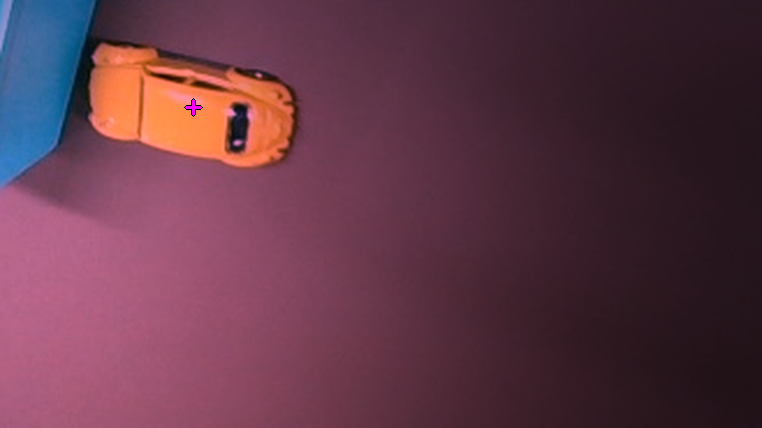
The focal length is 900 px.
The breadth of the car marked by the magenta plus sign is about 1.8 in.
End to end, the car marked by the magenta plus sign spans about 4.2 in.
